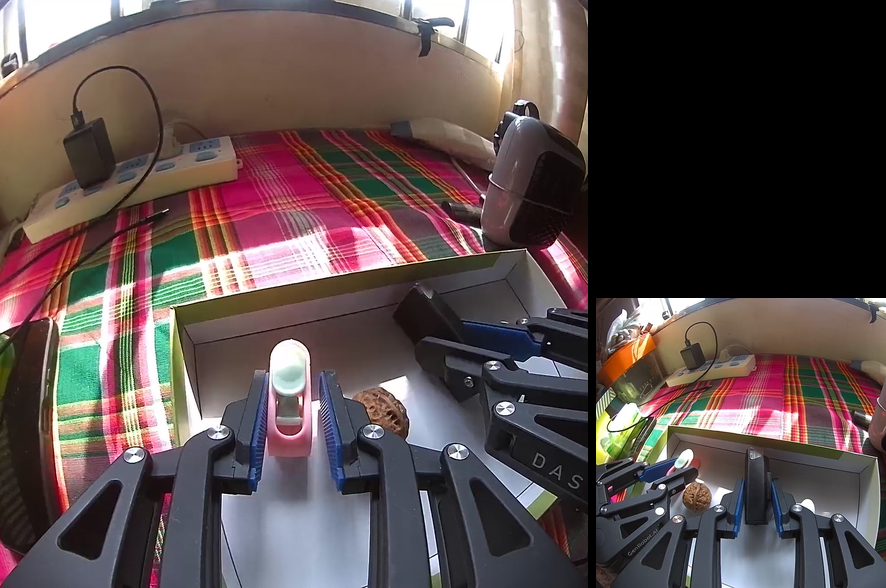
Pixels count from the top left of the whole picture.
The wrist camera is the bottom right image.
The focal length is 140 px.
Question: What's the actual width across the black fob near x=756, y=485?
A: 9.3 cm
B: 2.2 cm
C: 4.6 cm
Answer: B

Question: Please report the distance between the lens and the walnut near x=697, y=496.
A: 11.0 cm
B: 17.9 cm
C: 29.3 cm
Answer: A

Question: So how far away from us is the black fob near x=756, y=485 in this picture?
A: 10.6 cm
B: 22.8 cm
Answer: A

